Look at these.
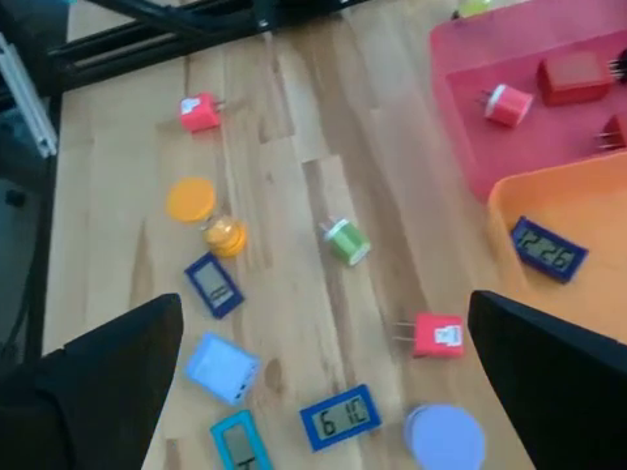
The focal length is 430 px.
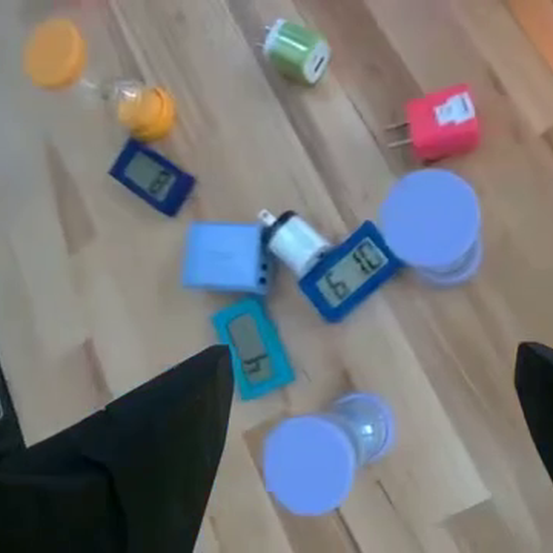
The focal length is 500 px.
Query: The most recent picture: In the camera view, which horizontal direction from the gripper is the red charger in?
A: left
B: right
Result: B
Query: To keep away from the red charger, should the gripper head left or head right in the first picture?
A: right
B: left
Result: B
